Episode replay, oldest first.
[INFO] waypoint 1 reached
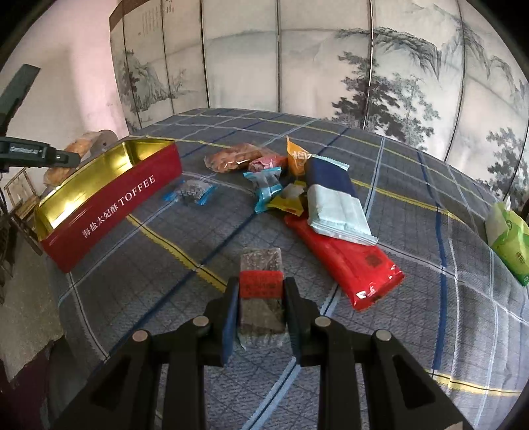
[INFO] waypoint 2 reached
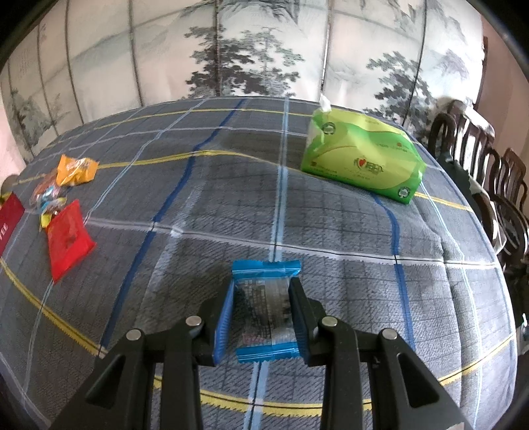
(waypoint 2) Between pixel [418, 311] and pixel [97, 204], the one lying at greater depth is pixel [97, 204].
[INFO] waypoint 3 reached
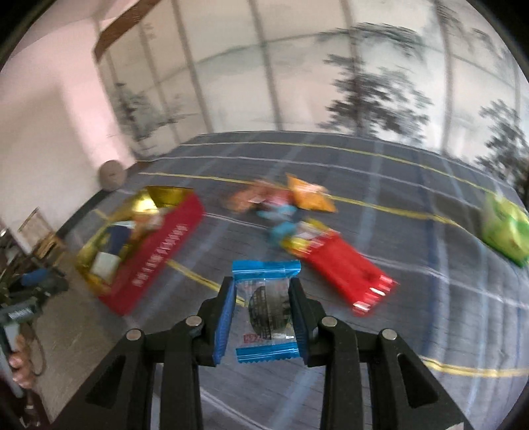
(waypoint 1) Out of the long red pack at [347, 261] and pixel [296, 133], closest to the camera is the long red pack at [347, 261].
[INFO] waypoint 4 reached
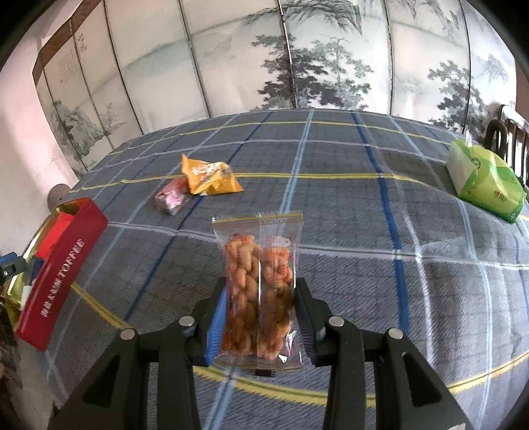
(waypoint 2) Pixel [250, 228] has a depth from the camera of 6.2 inches.
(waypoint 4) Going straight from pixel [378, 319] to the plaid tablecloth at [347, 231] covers 3.2 inches.
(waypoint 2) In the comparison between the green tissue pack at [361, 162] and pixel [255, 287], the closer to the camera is pixel [255, 287].
